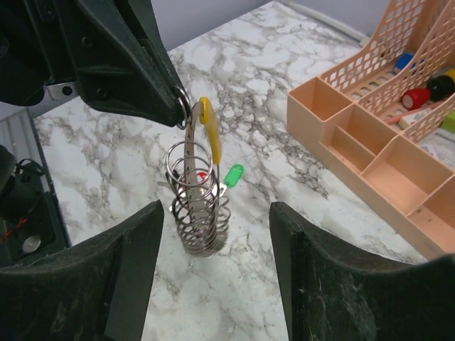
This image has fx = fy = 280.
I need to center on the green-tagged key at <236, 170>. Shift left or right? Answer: right
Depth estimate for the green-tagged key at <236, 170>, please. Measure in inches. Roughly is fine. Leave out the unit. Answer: 19
